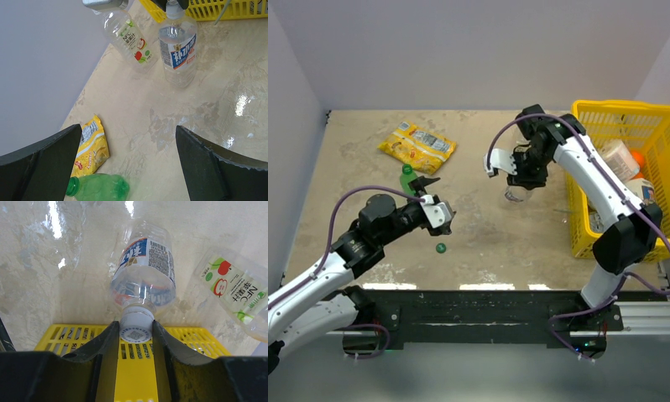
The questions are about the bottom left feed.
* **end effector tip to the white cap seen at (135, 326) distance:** 15mm.
